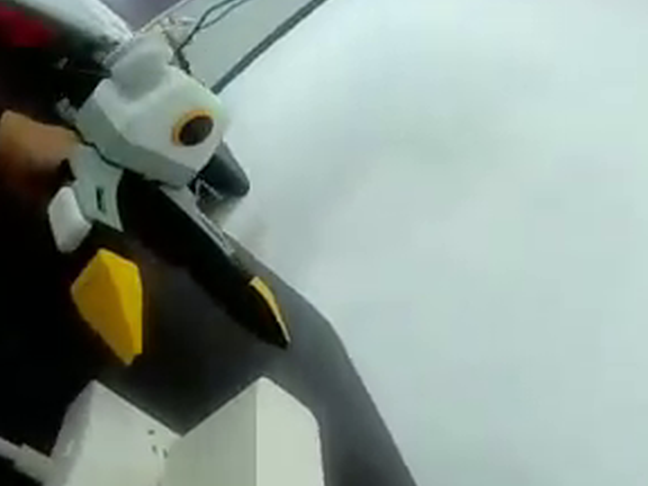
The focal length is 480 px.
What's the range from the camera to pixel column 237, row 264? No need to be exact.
about 12 in
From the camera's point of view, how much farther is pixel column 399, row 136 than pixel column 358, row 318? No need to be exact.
about 11 in
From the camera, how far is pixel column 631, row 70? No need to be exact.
about 31 in
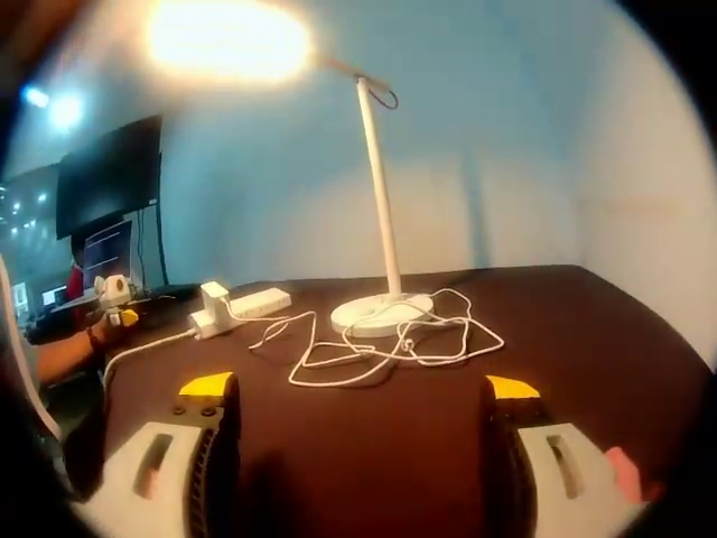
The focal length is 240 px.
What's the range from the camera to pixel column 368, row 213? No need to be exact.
about 28 in
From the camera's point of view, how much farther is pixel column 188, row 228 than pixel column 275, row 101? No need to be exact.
about 23 in
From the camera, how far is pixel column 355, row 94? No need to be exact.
about 25 in
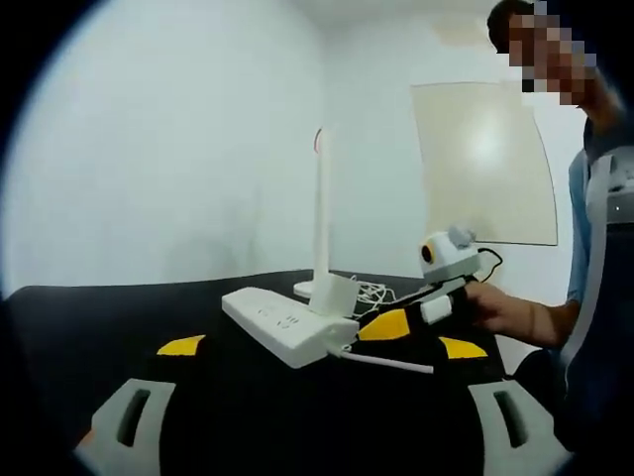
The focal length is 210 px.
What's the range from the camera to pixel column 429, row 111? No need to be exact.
about 27 in
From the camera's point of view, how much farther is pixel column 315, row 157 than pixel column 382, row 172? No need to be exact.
about 6 in
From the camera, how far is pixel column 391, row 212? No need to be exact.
about 32 in
